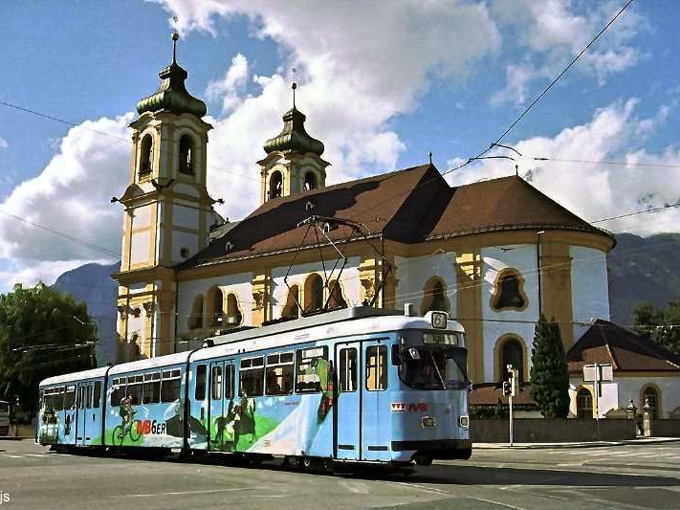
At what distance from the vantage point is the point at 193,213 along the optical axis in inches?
2177

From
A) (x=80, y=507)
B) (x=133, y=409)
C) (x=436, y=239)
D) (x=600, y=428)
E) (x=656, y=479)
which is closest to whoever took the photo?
(x=80, y=507)

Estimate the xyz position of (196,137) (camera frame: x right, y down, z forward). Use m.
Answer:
(-9.81, -8.04, 55.91)

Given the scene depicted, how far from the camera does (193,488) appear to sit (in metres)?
13.6

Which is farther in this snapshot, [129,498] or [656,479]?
[656,479]

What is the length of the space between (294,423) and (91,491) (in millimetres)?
5026

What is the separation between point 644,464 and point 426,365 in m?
8.10

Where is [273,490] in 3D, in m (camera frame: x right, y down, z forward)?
(-1.09, 3.82, 13.28)

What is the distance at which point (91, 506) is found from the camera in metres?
11.2

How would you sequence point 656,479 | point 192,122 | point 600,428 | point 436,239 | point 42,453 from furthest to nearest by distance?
point 192,122, point 436,239, point 600,428, point 42,453, point 656,479

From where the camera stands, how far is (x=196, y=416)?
21367mm

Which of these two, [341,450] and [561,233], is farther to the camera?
[561,233]

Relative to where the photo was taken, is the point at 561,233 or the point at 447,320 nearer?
the point at 447,320

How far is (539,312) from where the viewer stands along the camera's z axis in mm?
40247

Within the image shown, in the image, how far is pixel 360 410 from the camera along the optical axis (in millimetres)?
15552

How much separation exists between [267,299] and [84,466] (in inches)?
1106

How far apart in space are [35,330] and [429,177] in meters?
29.0

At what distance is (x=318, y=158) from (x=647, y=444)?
38795 millimetres

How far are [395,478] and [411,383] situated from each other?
7.01ft

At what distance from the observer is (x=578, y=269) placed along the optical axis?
136ft

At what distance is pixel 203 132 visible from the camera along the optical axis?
184 ft

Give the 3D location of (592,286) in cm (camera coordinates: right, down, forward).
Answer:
(1300, 162, 4190)

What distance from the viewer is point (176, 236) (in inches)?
2132
